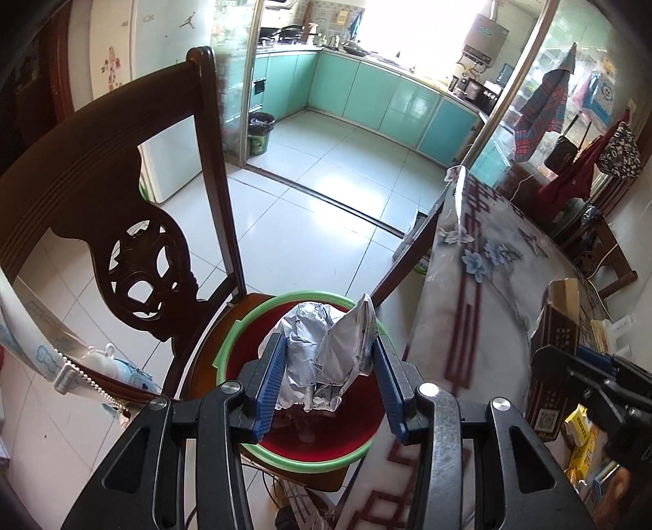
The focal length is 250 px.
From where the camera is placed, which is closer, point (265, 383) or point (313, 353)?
point (265, 383)

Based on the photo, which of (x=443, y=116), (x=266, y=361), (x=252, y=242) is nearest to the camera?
(x=266, y=361)

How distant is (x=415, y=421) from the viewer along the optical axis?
0.217ft

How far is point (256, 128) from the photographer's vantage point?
1468 millimetres

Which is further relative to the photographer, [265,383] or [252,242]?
[252,242]

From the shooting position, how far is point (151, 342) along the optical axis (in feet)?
2.764

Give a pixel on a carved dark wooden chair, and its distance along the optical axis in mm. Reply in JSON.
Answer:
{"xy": [135, 253], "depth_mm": 256}

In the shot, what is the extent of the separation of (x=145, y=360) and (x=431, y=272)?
3.479ft

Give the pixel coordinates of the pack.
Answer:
(561,329)

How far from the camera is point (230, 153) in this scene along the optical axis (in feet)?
4.963

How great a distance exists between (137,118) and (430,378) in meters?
0.448

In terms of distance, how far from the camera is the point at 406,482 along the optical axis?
0.177 meters

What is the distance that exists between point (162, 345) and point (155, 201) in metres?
0.882

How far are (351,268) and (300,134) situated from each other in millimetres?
1431

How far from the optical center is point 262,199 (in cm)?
140.6

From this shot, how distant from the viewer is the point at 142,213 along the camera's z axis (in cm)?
25.0

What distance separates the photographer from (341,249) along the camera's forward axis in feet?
4.371

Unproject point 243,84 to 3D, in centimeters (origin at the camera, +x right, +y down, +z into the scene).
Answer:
(-47.3, -108.8, 106.8)

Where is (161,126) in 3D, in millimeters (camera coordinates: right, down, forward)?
(-204, -184, 220)

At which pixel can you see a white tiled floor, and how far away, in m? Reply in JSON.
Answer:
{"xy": [305, 234], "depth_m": 1.332}
